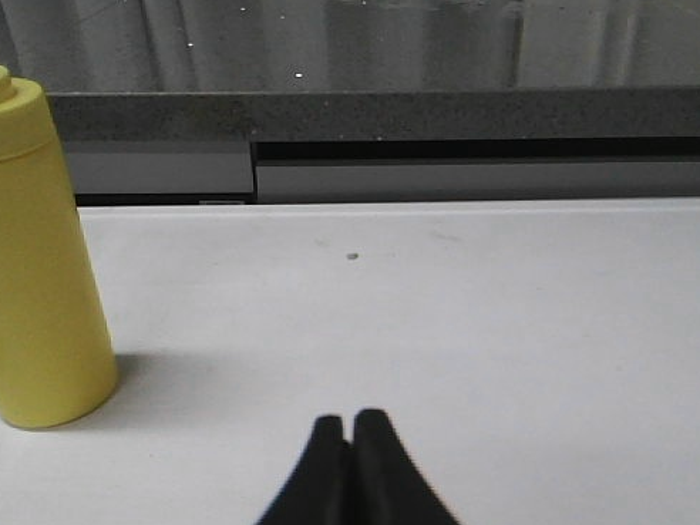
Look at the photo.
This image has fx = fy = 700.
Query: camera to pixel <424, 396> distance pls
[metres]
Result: 0.370 metres
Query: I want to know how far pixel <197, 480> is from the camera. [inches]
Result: 12.6 inches
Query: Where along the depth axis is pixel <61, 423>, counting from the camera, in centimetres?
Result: 35.4 centimetres
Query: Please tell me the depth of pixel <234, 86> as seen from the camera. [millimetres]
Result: 552 millimetres
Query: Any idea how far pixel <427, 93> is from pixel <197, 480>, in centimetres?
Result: 33.5 centimetres
